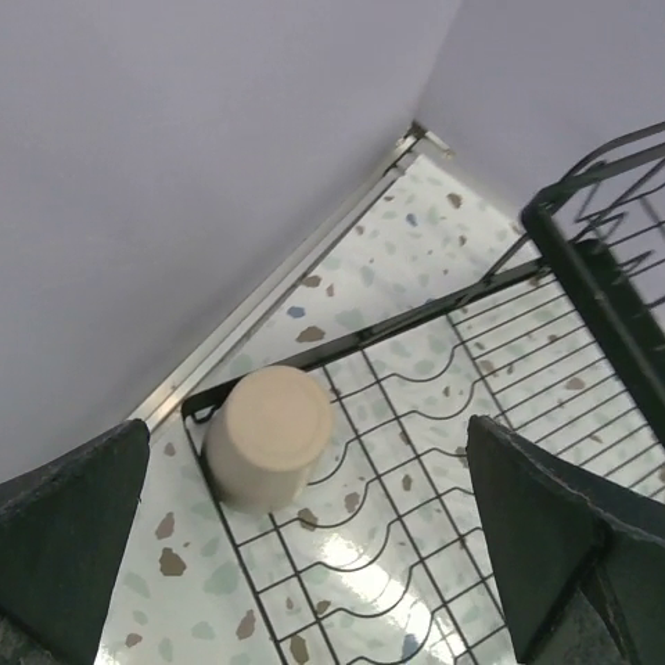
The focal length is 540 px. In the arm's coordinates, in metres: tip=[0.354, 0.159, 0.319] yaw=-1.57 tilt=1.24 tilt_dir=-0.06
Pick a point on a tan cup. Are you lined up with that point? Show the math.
Tan cup: pixel (266, 432)
Going straight down, the gripper lands at: (260, 501)
Gap right in the picture ≈ -0.002 m
Gap up in the picture ≈ 0.029 m
Picture right, in the arm's axes = (cos(yaw), sin(yaw)) = (cos(-1.57), sin(-1.57)) = (0.001, -1.000)
Picture up, in the arm's axes = (-sin(yaw), cos(yaw)) = (1.000, 0.001)
Move = gap right · picture right + gap up · picture up = -0.002 · (0.001, -1.000) + 0.029 · (1.000, 0.001) = (0.029, 0.002) m
Goal = tip + move = (0.354, 0.159) + (0.029, 0.002) = (0.383, 0.161) m
Length of the move = √(0.029² + 0.002²) = 0.029 m
Lined up (within 0.02 m)? 0.029 ≥ 0.02, so no
